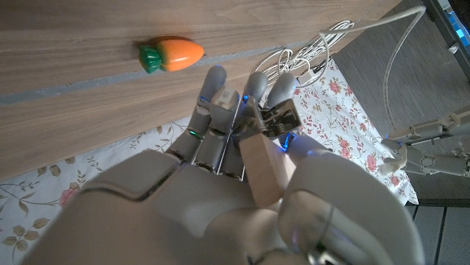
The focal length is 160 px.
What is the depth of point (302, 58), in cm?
53.3
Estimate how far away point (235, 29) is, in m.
0.288
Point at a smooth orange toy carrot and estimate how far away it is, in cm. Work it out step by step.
Location: (175, 54)
Endpoints: (139, 58), (203, 52)
Size in the image = √((203 − 139)² + (58 − 52)²) = 64 px
Physical size ≈ 9.0 cm
Distance = focal length × physical size ÷ size in the image = 160 × 9.0 ÷ 64 = 22.5 cm
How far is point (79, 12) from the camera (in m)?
0.155
